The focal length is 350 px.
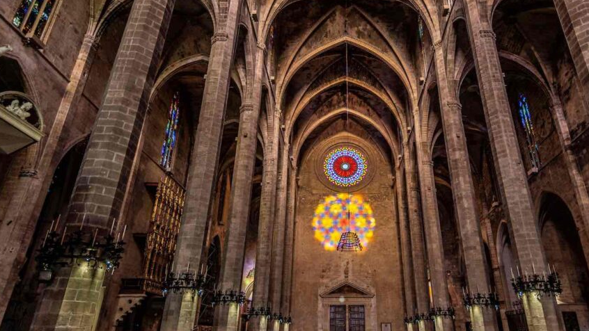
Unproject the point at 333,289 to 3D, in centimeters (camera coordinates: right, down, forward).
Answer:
(316, 994, 2734)

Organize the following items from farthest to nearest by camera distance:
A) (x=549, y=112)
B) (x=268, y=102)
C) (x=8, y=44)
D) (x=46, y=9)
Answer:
(x=268, y=102) > (x=549, y=112) > (x=46, y=9) > (x=8, y=44)

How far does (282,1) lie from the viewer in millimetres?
20943

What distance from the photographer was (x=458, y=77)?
17.2 meters

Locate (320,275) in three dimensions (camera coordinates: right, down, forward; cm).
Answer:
(223, 902, 2832)

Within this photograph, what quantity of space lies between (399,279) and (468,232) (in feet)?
52.0

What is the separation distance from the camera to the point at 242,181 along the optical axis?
601 inches

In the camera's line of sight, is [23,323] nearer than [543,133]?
Yes

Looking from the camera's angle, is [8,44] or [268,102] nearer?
[8,44]

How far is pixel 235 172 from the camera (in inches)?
609

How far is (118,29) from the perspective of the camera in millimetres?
17839

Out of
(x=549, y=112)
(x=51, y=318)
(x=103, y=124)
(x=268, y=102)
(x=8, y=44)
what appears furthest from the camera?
(x=268, y=102)

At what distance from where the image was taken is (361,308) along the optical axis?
1057 inches

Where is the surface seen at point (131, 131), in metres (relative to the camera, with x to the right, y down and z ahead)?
(-3.19, -0.65, 7.60)

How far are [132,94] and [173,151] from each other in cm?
1503

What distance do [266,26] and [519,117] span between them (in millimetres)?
15928

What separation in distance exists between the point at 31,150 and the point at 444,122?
16.2 metres

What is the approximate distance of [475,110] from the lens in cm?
2294

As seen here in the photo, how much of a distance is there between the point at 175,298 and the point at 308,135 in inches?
955

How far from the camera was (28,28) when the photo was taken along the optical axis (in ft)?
44.4

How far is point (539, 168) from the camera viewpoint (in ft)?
58.5

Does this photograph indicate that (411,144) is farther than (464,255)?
Yes

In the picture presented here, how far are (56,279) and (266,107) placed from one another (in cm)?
1810
